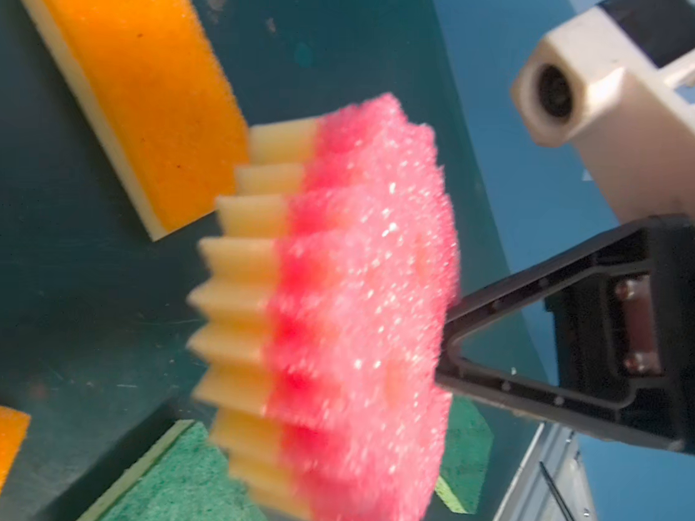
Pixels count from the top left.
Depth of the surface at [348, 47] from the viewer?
approx. 350 millimetres
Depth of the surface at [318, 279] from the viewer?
approx. 84 millimetres
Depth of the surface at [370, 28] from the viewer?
approx. 379 millimetres
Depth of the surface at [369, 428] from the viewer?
approx. 87 millimetres
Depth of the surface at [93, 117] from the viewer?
approx. 176 millimetres
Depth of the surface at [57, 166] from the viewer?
approx. 169 millimetres
